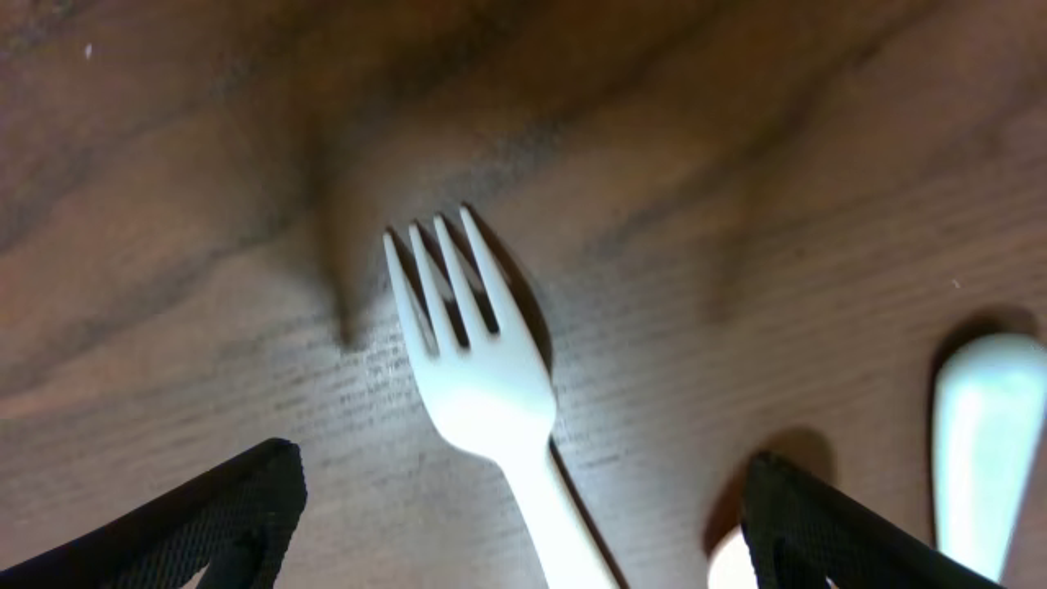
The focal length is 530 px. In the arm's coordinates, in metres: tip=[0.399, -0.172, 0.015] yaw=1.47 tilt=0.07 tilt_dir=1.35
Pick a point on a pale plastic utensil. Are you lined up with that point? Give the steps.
Pale plastic utensil: pixel (485, 386)
Going straight down, the gripper lands at: (513, 431)
Offset right in the picture ≈ -0.005 m
Offset up in the picture ≈ 0.012 m
Picture right, in the arm's axes = (cos(yaw), sin(yaw)) = (cos(1.47), sin(1.47)) = (0.101, 0.995)
Picture up, in the arm's axes = (-sin(yaw), cos(yaw)) = (-0.995, 0.101)
Move = offset right * picture right + offset up * picture up = -0.005 * (0.101, 0.995) + 0.012 * (-0.995, 0.101) = (-0.012, -0.004) m
New position = tip + move = (0.399, -0.172) + (-0.012, -0.004) = (0.387, -0.176) m
Length of the move = sqrt((-0.012)^2 + (-0.004)^2) = 0.013 m
Lined up (within 0.02 m)? 0.013 < 0.02, so yes
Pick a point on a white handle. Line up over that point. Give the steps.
White handle: pixel (568, 548)
Going straight down, the gripper lands at: (513, 431)
Offset right in the picture ≈ 0.015 m
Offset up in the picture ≈ -0.049 m
Picture right, in the arm's axes = (cos(yaw), sin(yaw)) = (cos(1.47), sin(1.47)) = (0.101, 0.995)
Picture up, in the arm's axes = (-sin(yaw), cos(yaw)) = (-0.995, 0.101)
Move = offset right * picture right + offset up * picture up = 0.015 * (0.101, 0.995) + (-0.049) * (-0.995, 0.101) = (0.050, 0.010) m
New position = tip + move = (0.399, -0.172) + (0.050, 0.010) = (0.449, -0.162) m
Length of the move = sqrt(0.050^2 + 0.010^2) = 0.051 m
Lined up before the move (within 0.02 m)? 0.051 >= 0.02, so no
